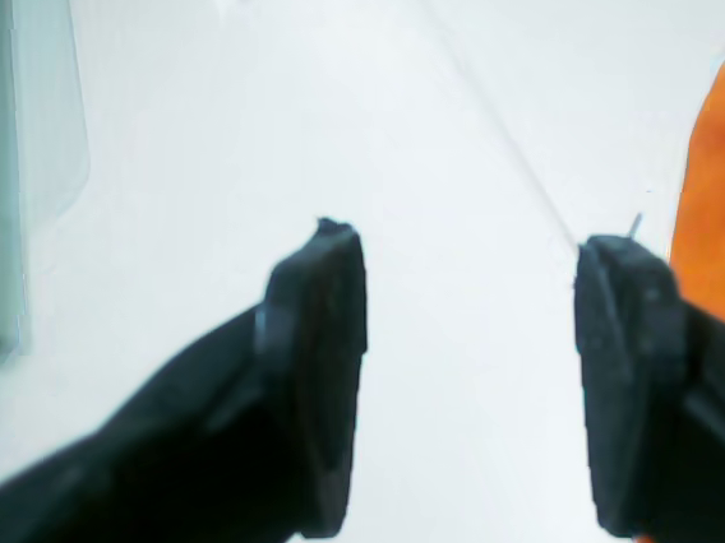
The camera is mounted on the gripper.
**Distance between the spot at pixel (9, 333) and the spot at pixel (143, 453) please
Report lengths in centimetres. Roughly is fine.**
45

**How far off is the spot at pixel (654, 149) from whoever took this picture? Report lengths in centimetres. Roughly is fine.**
29

**Find the depth of the spot at pixel (284, 432). Report lengths in centimetres. Roughly is fine.**
8

**what is distance of the spot at pixel (143, 453) to the camera
Report lengths in centimetres. Roughly is fine.**
7

**Estimate the true distance between the spot at pixel (654, 149) and the spot at pixel (232, 189). Report lengths in centimetres. Roughly is fine.**
25

**Which is closer: the spot at pixel (232, 189), the spot at pixel (81, 33)?**
spot at pixel (232, 189)

